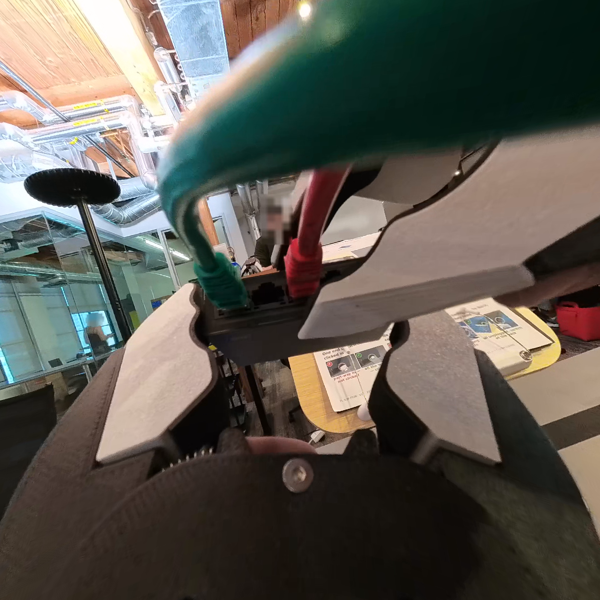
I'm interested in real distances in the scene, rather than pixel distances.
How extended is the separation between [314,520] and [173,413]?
1.61 inches

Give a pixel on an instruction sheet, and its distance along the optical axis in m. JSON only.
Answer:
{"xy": [350, 373], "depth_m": 0.322}

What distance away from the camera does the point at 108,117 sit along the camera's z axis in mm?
2165

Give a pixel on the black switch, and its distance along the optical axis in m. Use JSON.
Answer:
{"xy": [259, 337], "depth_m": 0.105}

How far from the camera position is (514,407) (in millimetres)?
65

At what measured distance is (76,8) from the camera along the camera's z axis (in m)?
1.870

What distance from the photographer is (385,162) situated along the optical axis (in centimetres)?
8.3

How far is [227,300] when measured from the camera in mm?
90

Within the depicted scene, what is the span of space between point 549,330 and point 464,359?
0.370m

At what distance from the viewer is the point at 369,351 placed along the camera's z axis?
13.41 inches

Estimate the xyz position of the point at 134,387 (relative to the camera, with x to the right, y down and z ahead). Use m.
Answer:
(-0.046, 0.024, 0.070)

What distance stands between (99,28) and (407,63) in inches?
100.27

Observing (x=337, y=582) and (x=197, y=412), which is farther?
(x=197, y=412)

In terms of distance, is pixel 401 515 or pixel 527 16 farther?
pixel 401 515

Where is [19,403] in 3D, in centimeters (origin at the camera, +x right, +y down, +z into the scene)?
(-79.7, 29.4, 71.5)

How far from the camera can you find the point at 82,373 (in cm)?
433.5

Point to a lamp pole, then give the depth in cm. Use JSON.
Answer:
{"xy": [97, 259], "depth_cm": 141.6}

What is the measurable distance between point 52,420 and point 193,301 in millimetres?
922

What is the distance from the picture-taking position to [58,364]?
4694mm
